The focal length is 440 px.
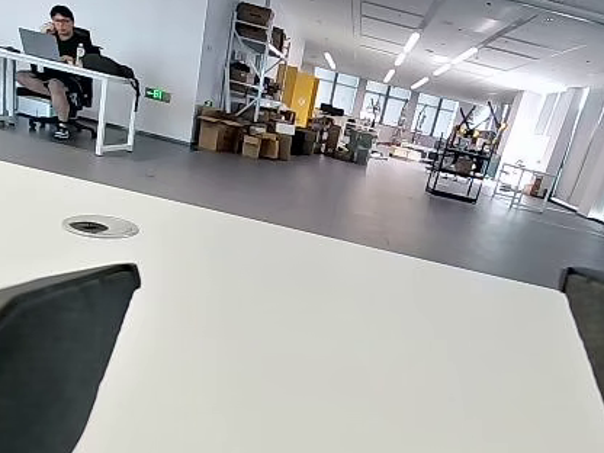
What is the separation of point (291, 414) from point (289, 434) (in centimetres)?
1.4

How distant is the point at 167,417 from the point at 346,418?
84 millimetres

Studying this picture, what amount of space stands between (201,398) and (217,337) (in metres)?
0.057

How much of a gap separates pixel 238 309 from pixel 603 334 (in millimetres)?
259

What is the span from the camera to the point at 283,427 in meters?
0.203

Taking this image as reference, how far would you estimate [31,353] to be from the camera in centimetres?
6.9

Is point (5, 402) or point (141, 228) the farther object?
point (141, 228)

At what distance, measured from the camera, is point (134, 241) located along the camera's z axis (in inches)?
16.06

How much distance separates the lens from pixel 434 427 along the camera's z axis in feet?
0.720

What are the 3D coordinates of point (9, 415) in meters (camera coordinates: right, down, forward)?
(-0.040, 0.026, 0.064)

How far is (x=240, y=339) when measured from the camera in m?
0.272

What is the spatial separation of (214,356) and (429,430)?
0.403 feet

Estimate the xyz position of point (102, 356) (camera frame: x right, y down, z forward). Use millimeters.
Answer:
(-38, 25, 90)

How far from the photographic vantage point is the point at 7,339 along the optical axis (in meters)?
0.065

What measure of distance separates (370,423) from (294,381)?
0.048 meters

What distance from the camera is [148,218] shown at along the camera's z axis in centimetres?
48.3

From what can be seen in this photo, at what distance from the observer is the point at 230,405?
213mm

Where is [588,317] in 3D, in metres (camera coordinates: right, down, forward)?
(0.056, 0.018, 0.080)

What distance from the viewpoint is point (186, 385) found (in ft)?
0.732
